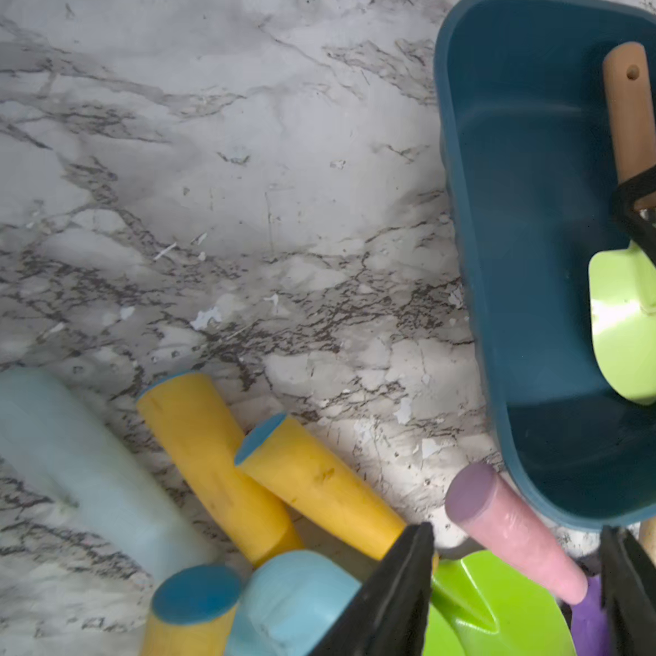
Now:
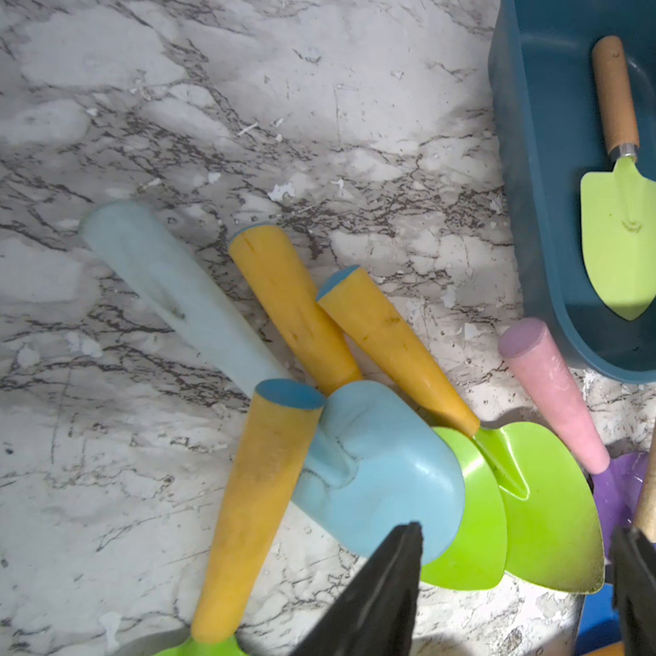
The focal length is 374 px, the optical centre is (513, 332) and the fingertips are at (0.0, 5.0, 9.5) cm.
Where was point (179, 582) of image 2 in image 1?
out of view
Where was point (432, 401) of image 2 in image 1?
[377, 550]
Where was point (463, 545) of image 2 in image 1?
out of view
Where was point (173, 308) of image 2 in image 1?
[65, 497]
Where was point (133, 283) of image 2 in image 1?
[20, 469]
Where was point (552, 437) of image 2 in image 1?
[519, 575]
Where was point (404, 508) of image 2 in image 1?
out of view
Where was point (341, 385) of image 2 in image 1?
[266, 559]
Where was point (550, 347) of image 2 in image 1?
[503, 505]
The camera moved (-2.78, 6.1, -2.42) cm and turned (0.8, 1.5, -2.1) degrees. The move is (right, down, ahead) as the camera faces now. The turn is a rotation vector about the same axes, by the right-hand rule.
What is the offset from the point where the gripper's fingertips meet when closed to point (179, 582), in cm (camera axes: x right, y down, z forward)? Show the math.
In image 1: out of view, so can't triangulate
Depth by eye ≈ 16.7 cm
Right of the camera ≈ -15.0 cm
Down from the camera ≈ 10.5 cm
Offset = (right, down, depth) - fingertips = (-15.0, 10.5, 16.7) - (0.0, 5.0, 9.5) = (-15.0, 5.5, 7.2) cm
Between the fingers? no
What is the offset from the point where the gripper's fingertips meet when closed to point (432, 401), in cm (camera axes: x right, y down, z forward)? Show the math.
In image 1: (377, 550)
Lens distortion: small
Without the rotation = (377, 550) rotated by (-0.8, -1.5, 2.1) degrees = (356, 554)
Shift in y = 554 - 401 = 153 px
Pixels from centre = 554 - 332 = 222 px
Depth = (focal length * move down - pixels from centre * move ahead) / shift = (374 * 6.1 - 222 * (-2.42)) / 153 = (2281.4 - (-537.24)) / 153 = 2818.64 / 153 = 18.4 cm
Right of the camera ≈ -4.0 cm
Down from the camera ≈ 3.2 cm
Offset = (right, down, depth) - fingertips = (-4.0, 3.2, 18.4) - (0.0, 5.0, 9.5) = (-4.0, -1.8, 8.9) cm
Between the fingers? no
